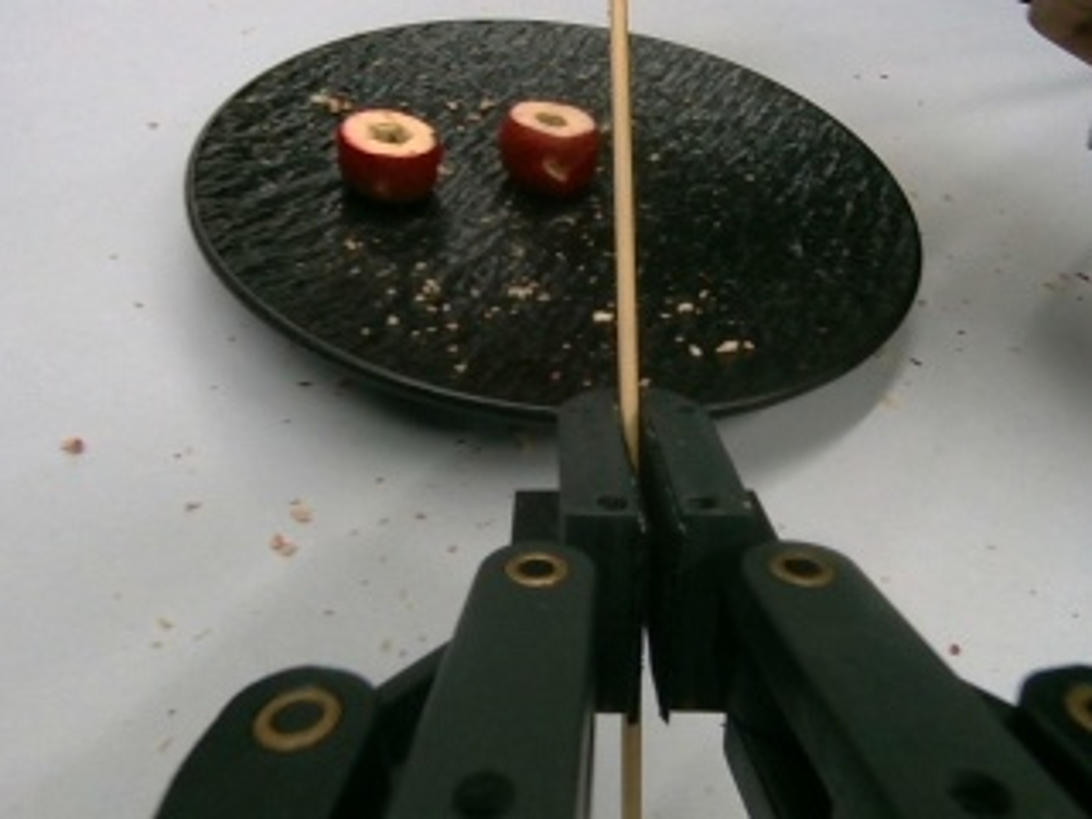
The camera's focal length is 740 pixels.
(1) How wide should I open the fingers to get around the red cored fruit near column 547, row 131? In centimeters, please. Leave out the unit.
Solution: 2.9
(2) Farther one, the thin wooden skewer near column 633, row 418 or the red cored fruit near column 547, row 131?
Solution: red cored fruit
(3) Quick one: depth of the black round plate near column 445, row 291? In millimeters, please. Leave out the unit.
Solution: 190
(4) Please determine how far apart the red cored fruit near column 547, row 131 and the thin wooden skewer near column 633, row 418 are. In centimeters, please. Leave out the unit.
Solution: 14.4
